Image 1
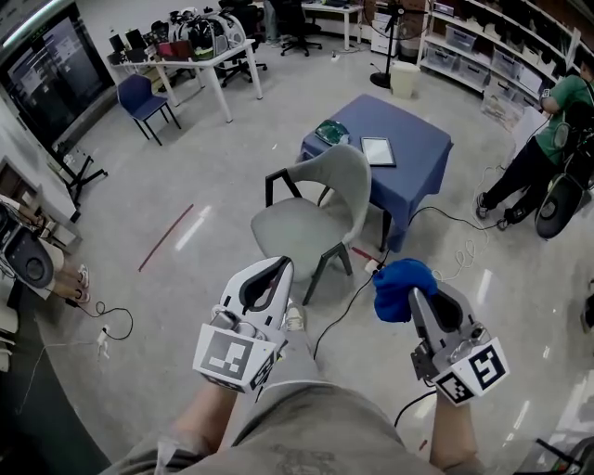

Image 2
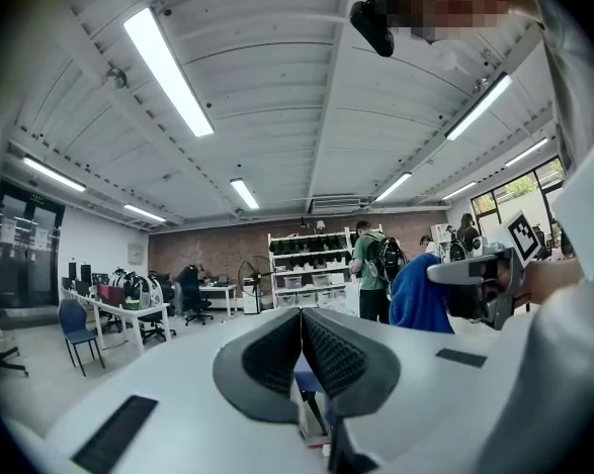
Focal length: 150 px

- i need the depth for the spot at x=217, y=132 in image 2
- I'd say 1.62 m.
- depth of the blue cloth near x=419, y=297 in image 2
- The blue cloth near x=419, y=297 in image 2 sits about 0.16 m away.
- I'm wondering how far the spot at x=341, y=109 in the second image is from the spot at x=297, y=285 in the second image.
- About 3.56 m, straight-line.
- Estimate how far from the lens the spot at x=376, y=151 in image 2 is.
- The camera is 2.26 m from the spot at x=376, y=151 in image 2.
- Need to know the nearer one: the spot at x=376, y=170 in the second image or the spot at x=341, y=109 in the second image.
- The spot at x=341, y=109 in the second image is closer to the camera.
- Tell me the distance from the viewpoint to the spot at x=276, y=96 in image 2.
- Depth: 1.28 m.
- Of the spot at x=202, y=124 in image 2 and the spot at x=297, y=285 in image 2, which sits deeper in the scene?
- It would be the spot at x=297, y=285 in image 2.
